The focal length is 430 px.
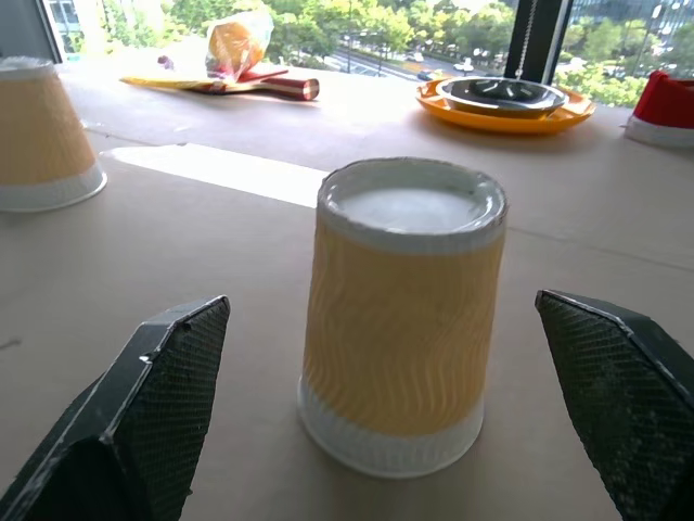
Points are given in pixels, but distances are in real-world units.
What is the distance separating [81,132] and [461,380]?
29.6cm

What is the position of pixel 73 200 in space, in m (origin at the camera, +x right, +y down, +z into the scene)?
(-0.184, -0.043, 0.297)

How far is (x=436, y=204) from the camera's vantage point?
0.133m

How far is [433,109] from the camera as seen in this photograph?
1.548 feet

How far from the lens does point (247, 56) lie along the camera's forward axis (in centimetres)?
56.5

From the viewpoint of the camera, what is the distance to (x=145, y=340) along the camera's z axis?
74 millimetres

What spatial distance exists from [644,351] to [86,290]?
0.779 ft

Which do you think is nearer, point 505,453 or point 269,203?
point 505,453

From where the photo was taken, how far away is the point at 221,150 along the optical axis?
390mm

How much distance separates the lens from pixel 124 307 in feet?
0.696

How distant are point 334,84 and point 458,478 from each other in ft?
1.914

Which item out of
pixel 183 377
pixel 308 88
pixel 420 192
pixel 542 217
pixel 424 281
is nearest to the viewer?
pixel 183 377

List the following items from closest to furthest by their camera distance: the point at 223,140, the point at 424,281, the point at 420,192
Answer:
the point at 424,281, the point at 420,192, the point at 223,140

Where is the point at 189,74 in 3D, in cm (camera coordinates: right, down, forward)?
(-20.1, -25.0, 57.3)

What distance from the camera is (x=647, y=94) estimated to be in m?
0.435

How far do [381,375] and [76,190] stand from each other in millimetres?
268

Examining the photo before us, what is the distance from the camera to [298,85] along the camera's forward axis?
1.780 ft

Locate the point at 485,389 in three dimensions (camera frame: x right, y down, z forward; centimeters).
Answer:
(5.7, 5.0, 17.3)

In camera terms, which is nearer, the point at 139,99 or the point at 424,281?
the point at 424,281

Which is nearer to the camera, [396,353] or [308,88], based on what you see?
[396,353]

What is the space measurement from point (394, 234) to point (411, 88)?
1.825 ft

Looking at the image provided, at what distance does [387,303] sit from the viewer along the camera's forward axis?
0.120 m

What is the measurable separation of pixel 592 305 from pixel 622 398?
0.019 meters
